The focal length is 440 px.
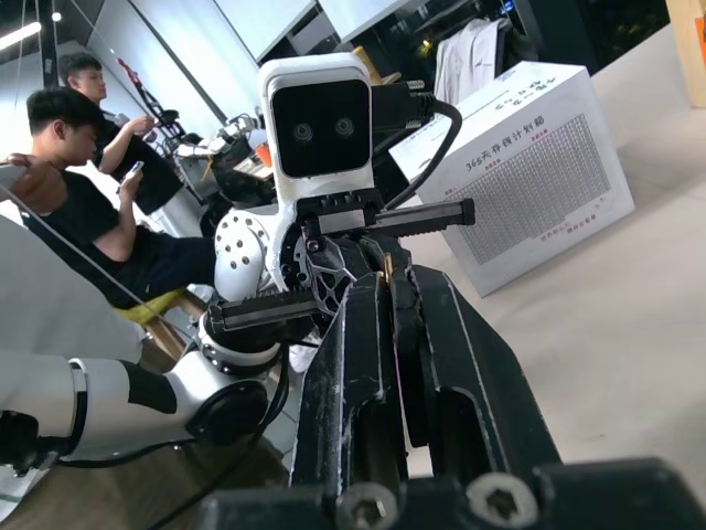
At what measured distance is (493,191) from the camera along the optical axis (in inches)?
14.96

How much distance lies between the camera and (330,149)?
0.18 meters

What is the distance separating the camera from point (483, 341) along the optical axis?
68mm

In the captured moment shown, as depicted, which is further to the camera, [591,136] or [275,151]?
[591,136]

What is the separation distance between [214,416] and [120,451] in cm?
6.9

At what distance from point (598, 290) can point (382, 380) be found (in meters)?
0.39

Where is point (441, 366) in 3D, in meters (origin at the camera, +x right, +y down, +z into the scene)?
(0.014, 0.015, 0.064)

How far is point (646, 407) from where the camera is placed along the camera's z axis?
0.897 ft

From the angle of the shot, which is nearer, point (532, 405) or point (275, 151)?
point (532, 405)

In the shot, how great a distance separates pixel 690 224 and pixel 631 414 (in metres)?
0.22

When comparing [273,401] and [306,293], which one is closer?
[306,293]

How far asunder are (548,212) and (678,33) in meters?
0.23

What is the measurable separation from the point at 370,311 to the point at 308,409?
21mm

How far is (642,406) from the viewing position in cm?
27.5

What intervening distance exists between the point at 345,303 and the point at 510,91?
1.299 ft

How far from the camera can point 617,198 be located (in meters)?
0.41

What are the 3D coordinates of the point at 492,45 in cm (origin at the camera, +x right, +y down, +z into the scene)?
(35.6, -53.6, 105.6)

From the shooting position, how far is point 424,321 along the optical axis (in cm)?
7.3

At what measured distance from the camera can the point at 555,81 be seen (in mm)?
361

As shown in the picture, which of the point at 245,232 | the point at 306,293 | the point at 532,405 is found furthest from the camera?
the point at 245,232

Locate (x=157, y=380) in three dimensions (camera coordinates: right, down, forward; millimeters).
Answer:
(-152, 93, 344)

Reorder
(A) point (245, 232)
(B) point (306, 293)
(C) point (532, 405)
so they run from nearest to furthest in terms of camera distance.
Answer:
1. (C) point (532, 405)
2. (B) point (306, 293)
3. (A) point (245, 232)

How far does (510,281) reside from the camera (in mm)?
428
